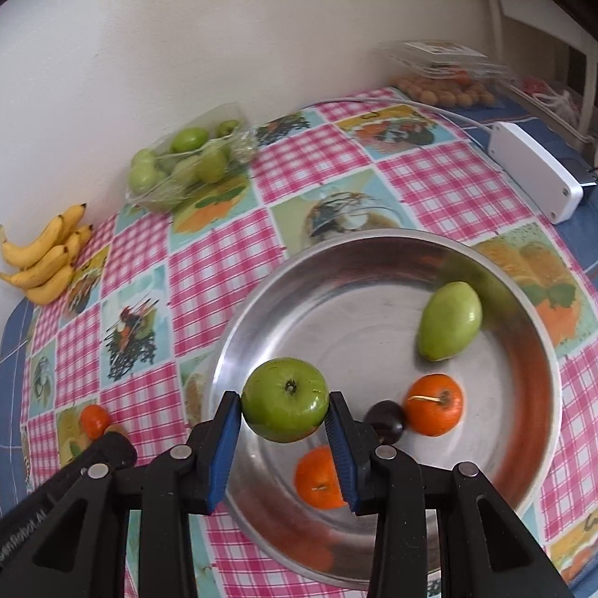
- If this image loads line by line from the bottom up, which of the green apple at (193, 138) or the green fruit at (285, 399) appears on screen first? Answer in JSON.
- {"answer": "the green fruit"}
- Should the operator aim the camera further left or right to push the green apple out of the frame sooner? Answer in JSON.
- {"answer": "right"}
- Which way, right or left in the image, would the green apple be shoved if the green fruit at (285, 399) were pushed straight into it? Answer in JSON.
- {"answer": "left"}
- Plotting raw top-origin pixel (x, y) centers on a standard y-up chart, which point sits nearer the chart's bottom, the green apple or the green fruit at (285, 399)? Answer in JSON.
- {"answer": "the green apple"}
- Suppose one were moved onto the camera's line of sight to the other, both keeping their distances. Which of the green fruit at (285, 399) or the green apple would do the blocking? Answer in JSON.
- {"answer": "the green fruit"}
